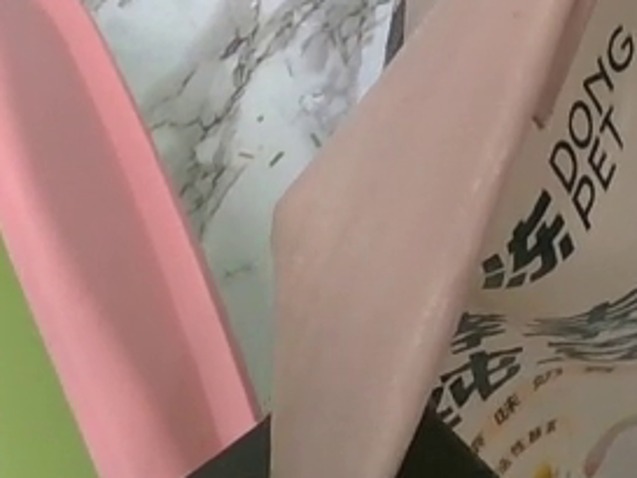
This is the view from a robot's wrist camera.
Operator: Point <299, 462> is how far from the camera, in mm? No need to be exact. Number only.
Robot: 90
Operator: Depth to point <561, 332>, please. Measure in mm. No need to be exact. Number only.
Robot: 142
Operator: Please tell me the depth of point <113, 96> as seen from the camera. Measure in mm. No need to be exact. Number only.
Robot: 328
